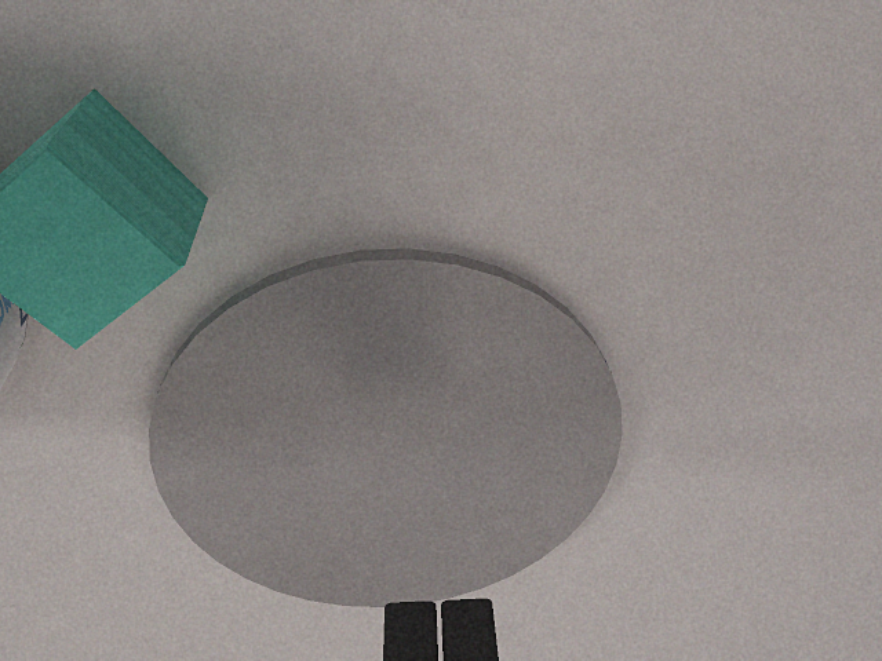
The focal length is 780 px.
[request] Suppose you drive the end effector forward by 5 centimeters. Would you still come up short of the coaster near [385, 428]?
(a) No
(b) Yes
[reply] (a)
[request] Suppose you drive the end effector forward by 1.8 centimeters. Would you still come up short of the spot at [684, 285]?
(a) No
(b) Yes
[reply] (b)
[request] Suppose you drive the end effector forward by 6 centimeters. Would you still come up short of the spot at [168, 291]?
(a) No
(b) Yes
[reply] (a)
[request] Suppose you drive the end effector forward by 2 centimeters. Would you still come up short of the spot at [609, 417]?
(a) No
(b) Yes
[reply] (b)
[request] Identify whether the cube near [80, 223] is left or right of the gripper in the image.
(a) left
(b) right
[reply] (a)
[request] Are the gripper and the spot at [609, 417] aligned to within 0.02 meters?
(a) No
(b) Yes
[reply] (a)
